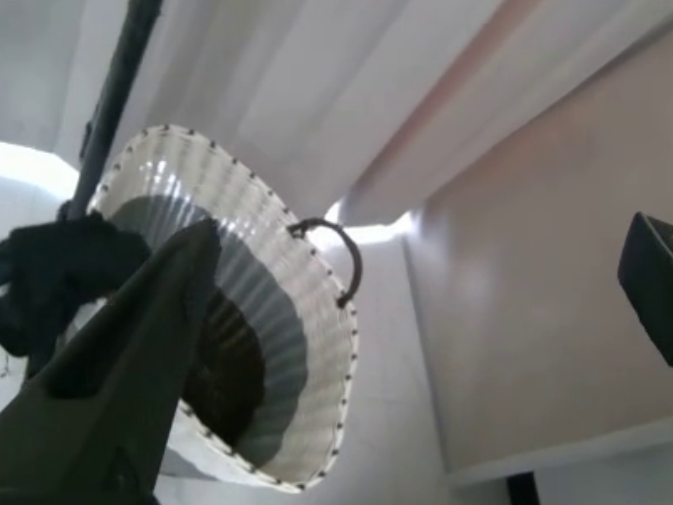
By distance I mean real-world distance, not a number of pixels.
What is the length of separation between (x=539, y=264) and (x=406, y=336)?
42.2 centimetres

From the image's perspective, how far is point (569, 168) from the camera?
116.5 cm

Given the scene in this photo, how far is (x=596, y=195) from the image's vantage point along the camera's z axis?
1.102 meters

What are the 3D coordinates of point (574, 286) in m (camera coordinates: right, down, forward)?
(0.512, 0.073, 1.109)

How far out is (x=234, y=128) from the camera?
1129 mm

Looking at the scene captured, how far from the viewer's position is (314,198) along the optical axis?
1.355m

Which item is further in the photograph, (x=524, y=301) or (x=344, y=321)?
(x=524, y=301)

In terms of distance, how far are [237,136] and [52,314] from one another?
63.8 cm

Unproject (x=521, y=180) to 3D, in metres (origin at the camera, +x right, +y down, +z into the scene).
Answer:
(0.451, -0.175, 1.270)

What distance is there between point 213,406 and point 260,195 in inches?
16.88

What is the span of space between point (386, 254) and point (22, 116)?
0.914 m

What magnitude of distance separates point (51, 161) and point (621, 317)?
1167mm

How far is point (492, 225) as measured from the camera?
1324 mm

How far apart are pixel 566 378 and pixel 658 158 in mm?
486

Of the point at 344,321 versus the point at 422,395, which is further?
the point at 422,395

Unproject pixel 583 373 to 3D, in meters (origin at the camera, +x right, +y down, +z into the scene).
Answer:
(0.507, 0.249, 1.058)

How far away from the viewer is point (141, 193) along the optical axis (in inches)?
32.42

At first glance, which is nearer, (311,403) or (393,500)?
(311,403)

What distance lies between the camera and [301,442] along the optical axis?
0.759 metres

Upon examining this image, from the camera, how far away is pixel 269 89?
3.431ft

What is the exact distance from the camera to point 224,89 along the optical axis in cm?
104.6
